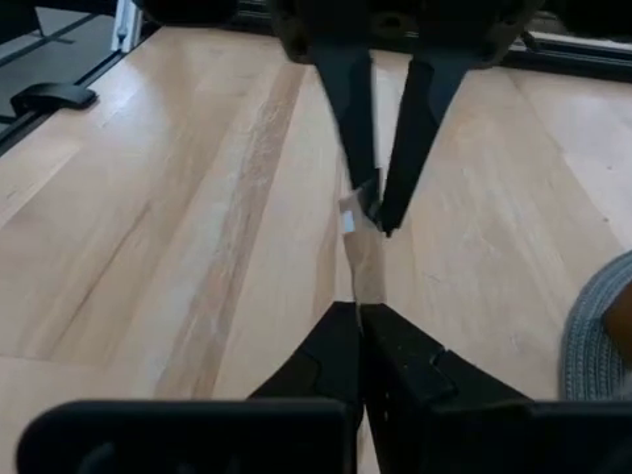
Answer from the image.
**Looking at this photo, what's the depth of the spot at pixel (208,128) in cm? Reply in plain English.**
Estimated at 34.2cm.

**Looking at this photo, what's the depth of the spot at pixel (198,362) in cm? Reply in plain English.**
Estimated at 18.8cm.

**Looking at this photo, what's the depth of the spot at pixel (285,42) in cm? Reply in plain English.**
Estimated at 14.4cm.

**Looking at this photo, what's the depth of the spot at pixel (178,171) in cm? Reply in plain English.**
Estimated at 29.5cm.

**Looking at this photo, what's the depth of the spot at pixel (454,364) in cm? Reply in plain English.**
Estimated at 7.1cm.

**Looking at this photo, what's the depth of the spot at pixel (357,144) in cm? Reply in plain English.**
Estimated at 12.3cm.

